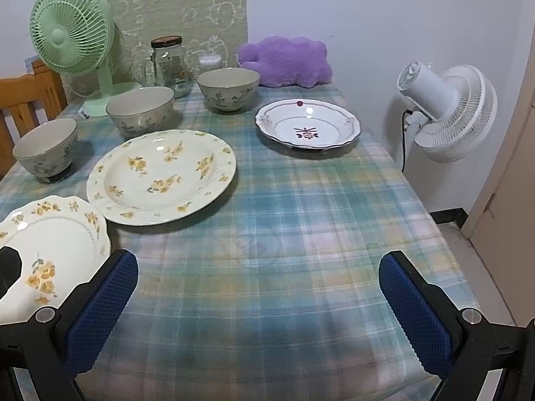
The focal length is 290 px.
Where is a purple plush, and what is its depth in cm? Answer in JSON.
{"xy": [282, 61], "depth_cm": 65.2}
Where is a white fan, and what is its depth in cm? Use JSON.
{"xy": [456, 102], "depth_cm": 60.5}
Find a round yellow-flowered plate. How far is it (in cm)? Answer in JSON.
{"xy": [161, 177], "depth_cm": 40.2}
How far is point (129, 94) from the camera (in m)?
0.509
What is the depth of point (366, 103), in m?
0.830
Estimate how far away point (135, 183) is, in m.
0.386
